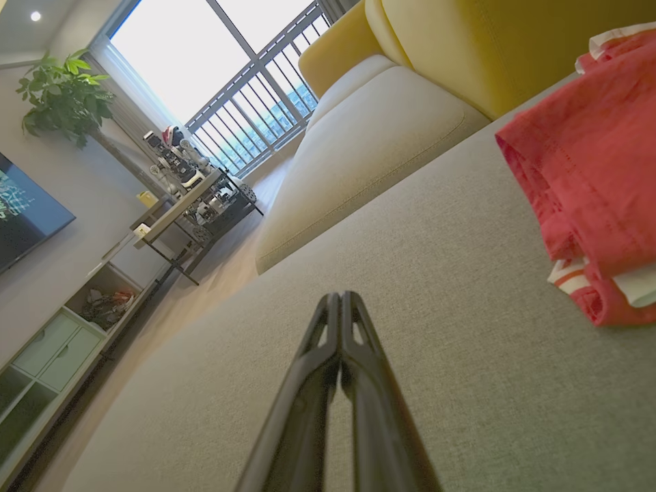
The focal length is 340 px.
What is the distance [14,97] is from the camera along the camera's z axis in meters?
2.835

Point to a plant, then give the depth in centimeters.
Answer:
(61, 102), 296.4 centimeters

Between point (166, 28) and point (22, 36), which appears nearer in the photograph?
point (22, 36)

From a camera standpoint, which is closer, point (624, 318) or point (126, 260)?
point (624, 318)

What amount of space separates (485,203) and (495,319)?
11.5 centimetres

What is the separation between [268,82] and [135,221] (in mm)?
1987

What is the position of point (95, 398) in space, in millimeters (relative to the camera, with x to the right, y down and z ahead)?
(-1374, 904, 1995)

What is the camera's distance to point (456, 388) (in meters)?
0.184

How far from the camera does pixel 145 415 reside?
425 millimetres

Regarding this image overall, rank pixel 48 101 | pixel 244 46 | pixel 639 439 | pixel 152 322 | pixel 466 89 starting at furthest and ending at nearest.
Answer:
pixel 244 46, pixel 48 101, pixel 152 322, pixel 466 89, pixel 639 439

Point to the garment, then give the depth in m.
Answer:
(644, 156), 0.155 m

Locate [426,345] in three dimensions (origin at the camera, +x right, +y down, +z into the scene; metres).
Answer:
(0.063, 0.064, 0.215)

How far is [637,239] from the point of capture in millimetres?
143

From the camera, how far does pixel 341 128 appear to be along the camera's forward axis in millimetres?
1062

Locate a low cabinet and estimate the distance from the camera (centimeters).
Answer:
[35,363], 186.6 centimeters

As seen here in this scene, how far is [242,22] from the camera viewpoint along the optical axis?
3.436 metres

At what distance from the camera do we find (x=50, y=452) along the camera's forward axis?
184.8 centimetres

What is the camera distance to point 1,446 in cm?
173.4

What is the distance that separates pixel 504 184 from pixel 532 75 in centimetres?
32.8

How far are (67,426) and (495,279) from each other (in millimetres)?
2574
